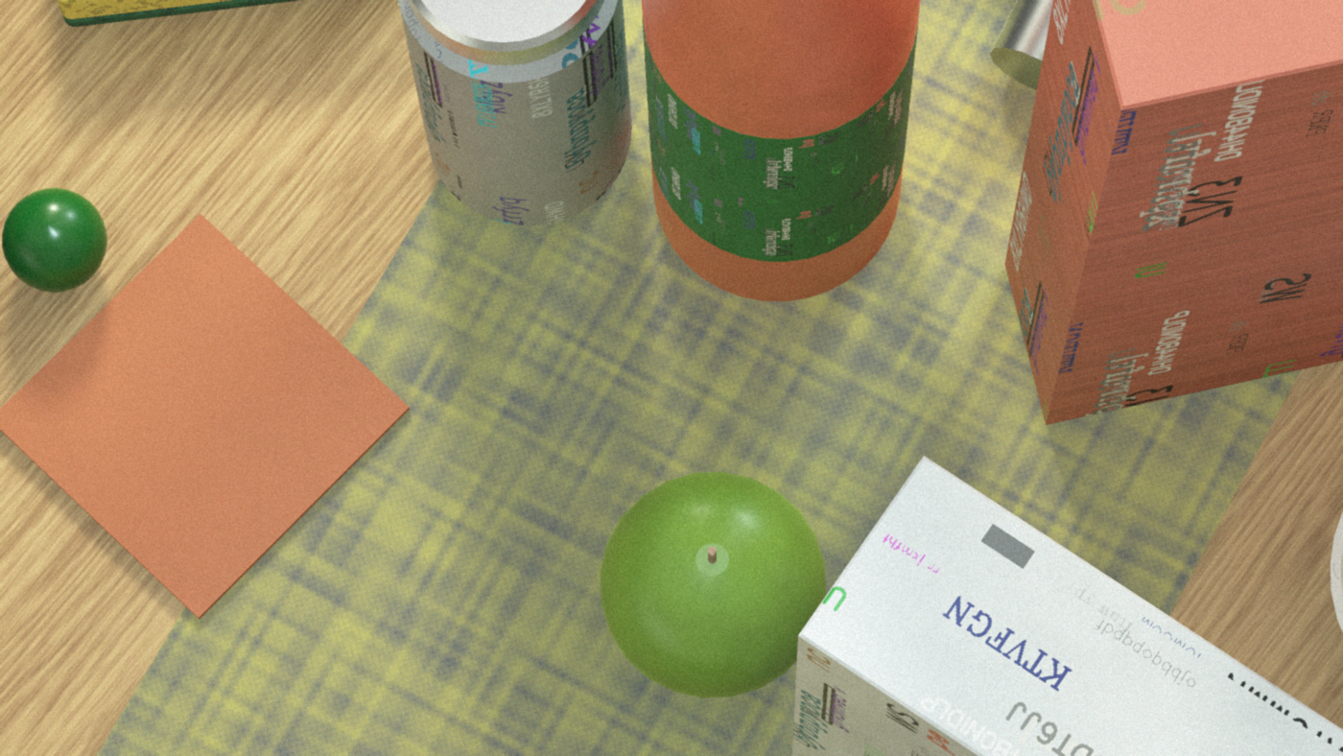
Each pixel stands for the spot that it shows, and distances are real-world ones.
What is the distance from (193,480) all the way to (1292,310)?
332 mm

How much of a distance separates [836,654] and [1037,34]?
29.5 cm

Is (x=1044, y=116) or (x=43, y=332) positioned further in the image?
(x=43, y=332)

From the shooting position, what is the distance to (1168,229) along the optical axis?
1177 mm

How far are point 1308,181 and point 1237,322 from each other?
0.122 m

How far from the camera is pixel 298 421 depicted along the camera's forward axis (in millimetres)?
1346

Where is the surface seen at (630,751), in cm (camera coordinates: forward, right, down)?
(131.8, -1.2, 11.1)

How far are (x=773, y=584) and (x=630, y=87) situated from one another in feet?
0.610

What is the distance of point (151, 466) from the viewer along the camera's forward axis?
1.342 m

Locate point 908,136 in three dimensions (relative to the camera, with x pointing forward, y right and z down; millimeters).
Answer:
(1371, 73, -74)

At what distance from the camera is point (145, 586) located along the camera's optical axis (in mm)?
1336

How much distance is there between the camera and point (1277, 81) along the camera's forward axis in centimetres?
107.8

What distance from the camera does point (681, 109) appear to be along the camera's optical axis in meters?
1.224

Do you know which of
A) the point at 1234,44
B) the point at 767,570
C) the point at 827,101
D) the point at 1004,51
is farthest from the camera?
the point at 1004,51

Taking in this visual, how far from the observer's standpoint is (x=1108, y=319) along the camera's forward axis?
124.7 centimetres

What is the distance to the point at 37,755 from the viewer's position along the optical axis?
4.339ft

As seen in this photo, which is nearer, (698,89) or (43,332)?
(698,89)
